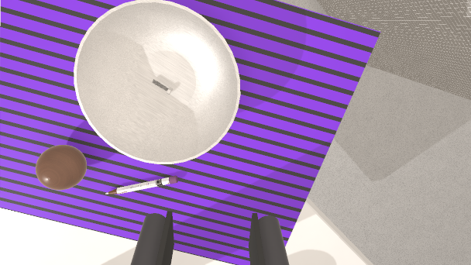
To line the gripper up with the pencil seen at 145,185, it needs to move 4 inches to the left.
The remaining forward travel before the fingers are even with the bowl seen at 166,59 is 11 inches.
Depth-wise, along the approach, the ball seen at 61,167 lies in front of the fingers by 8 inches.
